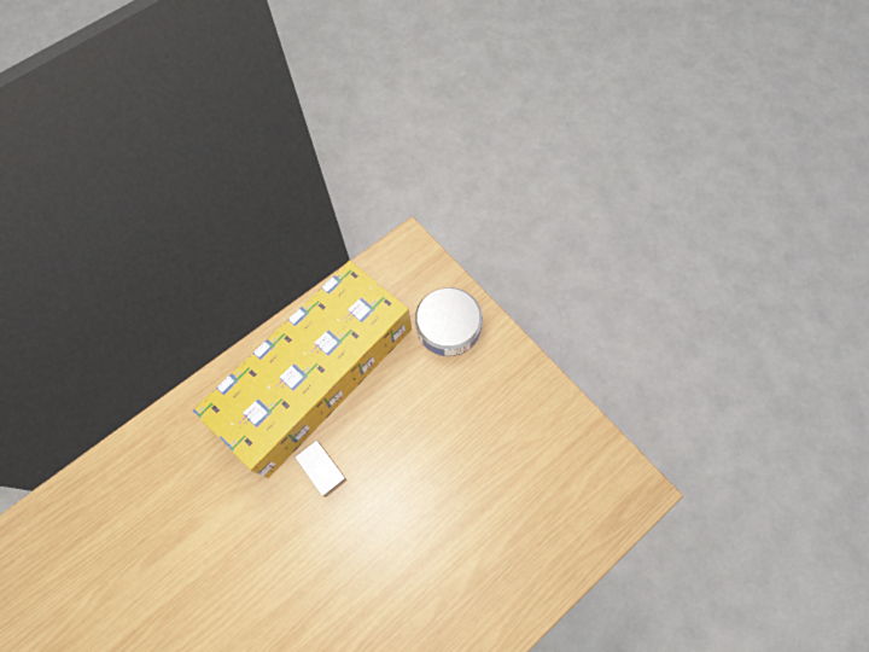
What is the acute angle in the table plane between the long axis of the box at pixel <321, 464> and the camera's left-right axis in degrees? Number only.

51

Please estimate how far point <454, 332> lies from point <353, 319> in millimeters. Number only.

126

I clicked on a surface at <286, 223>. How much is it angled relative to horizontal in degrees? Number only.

90

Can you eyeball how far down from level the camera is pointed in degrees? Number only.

68

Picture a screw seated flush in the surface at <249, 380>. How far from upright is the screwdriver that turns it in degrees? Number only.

0

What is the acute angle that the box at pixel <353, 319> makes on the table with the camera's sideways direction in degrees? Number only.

48

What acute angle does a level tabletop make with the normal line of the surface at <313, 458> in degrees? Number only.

90

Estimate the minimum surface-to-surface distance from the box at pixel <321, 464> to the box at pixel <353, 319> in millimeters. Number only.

11

